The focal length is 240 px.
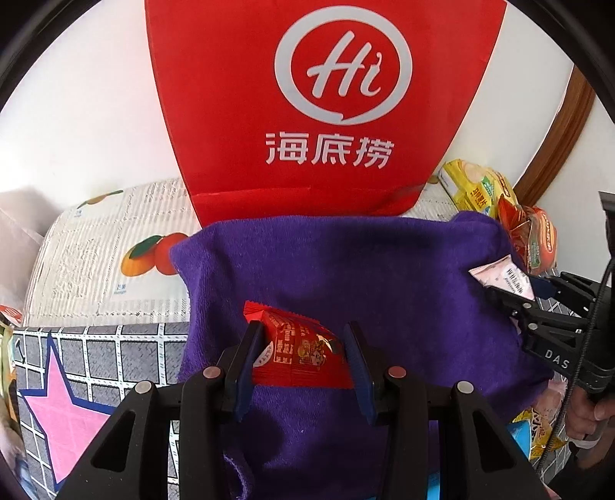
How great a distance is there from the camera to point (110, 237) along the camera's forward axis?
0.659 ft

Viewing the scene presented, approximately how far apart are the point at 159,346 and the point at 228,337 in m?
0.062

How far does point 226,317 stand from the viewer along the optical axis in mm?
157

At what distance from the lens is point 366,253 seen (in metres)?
0.202

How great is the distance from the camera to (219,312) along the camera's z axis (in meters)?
0.153

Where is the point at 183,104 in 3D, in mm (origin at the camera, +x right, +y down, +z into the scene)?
(-73, -98, 104)

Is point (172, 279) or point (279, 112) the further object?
point (172, 279)

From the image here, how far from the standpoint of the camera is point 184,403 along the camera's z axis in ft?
0.185

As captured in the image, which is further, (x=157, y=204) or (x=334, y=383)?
(x=157, y=204)

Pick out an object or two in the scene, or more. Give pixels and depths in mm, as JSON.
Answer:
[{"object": "red bag", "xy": [327, 96], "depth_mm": 117}, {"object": "small red snack packet", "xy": [298, 352], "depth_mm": 99}, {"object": "purple towel", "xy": [346, 269], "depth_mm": 198}]

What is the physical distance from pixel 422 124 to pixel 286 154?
0.106 metres

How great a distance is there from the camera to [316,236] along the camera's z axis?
189 mm

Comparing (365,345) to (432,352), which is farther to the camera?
(432,352)

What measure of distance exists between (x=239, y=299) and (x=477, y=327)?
0.227 meters

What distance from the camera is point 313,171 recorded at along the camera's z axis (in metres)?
0.173

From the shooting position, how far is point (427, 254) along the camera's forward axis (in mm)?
214

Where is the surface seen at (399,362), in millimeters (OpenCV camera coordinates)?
(76, 76, 167)

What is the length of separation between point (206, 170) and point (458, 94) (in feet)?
0.656
